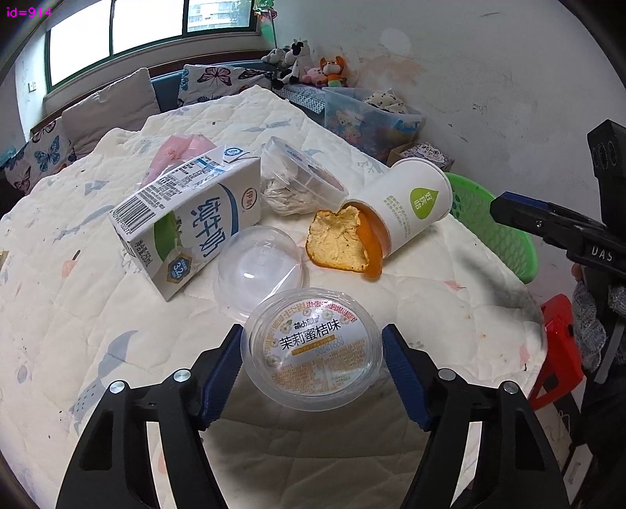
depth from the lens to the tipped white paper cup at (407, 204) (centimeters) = 15.9
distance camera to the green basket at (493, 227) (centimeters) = 41.8
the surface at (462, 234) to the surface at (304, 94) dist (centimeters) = 133.5
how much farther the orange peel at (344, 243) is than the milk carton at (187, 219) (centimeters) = 5.4
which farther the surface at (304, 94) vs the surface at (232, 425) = surface at (304, 94)
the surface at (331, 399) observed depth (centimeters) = 9.9
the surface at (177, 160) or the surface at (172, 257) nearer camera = surface at (172, 257)
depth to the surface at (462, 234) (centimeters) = 23.4
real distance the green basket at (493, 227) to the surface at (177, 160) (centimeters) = 57.7
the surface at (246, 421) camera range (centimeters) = 11.0
